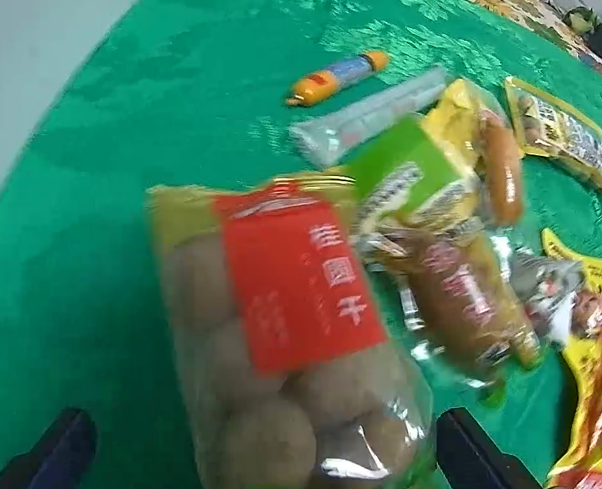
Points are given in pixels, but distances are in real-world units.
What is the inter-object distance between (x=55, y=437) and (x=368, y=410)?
0.077m

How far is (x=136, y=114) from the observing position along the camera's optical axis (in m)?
0.198

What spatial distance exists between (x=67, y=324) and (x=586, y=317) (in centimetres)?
24.7

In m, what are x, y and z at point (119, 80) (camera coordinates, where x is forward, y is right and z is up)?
(0.213, -0.107, 0.104)

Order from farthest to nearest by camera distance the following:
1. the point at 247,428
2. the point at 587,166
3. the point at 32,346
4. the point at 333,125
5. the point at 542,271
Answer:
the point at 587,166, the point at 333,125, the point at 542,271, the point at 32,346, the point at 247,428

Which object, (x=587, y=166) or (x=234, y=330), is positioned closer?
(x=234, y=330)

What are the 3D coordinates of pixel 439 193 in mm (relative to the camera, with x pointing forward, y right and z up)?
(142, 51, 20)

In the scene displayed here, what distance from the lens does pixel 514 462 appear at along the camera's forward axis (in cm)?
7.4

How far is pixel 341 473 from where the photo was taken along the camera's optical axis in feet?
0.260

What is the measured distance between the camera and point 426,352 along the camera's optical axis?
0.509ft

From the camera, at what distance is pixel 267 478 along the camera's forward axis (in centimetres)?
7.9

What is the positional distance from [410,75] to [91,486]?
30.4 cm

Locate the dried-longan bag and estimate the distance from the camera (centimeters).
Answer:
[289, 356], 9.0 centimeters

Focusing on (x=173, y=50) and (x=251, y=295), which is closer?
(x=251, y=295)

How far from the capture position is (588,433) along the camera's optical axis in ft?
0.459

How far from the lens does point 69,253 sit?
0.489 ft

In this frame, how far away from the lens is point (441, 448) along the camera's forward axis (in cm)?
9.9

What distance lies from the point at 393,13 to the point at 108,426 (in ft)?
1.276
